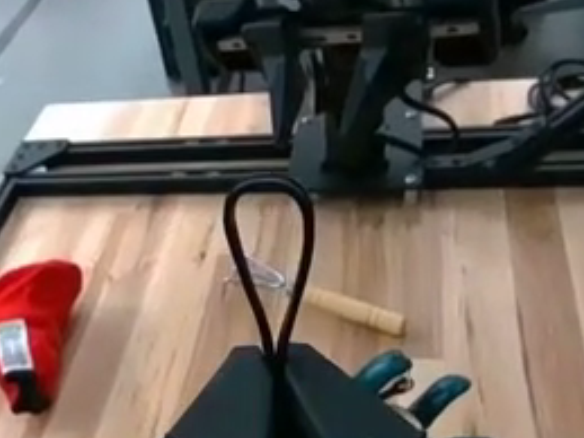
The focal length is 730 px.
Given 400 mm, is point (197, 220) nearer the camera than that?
No.
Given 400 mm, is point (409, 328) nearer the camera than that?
No.
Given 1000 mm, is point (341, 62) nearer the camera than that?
Yes.
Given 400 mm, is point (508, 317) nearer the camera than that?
No.
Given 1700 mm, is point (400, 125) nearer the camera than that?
Yes.
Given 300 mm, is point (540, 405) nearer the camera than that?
No.
